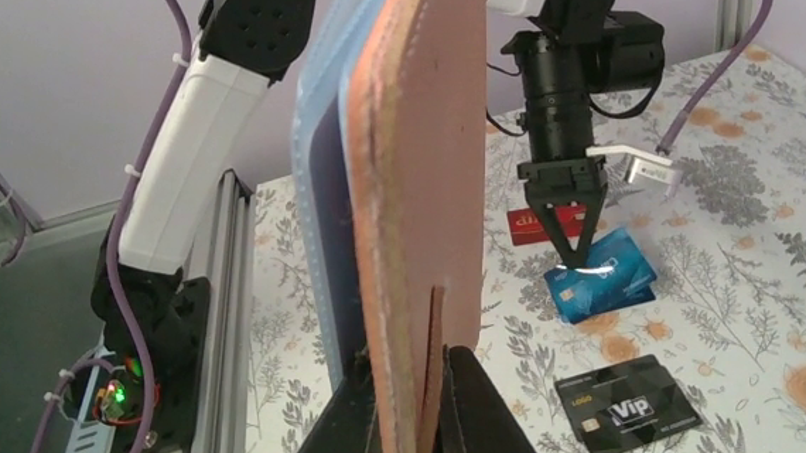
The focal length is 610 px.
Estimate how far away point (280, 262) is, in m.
0.677
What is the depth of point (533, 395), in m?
0.486
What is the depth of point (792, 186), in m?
0.604
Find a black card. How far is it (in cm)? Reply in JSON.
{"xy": [627, 405], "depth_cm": 46.1}
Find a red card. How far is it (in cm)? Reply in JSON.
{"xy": [573, 214], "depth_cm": 55.6}
